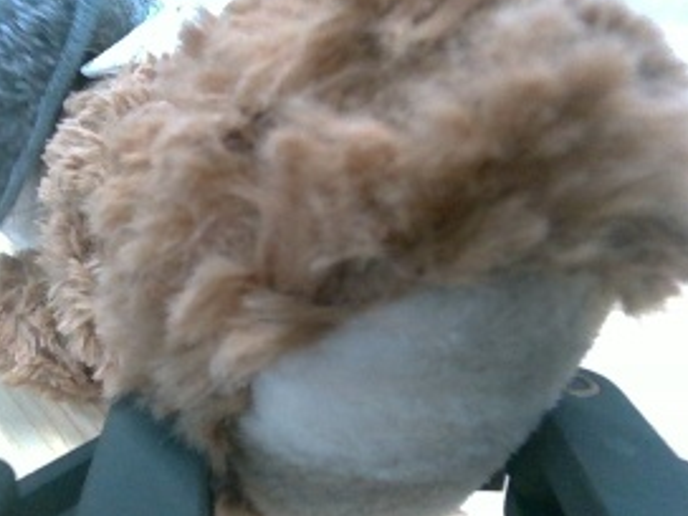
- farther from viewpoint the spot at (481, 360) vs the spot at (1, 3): the spot at (1, 3)
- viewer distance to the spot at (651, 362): 0.18m
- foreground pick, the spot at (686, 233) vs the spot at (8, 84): the spot at (686, 233)
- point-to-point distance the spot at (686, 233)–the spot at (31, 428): 0.22m
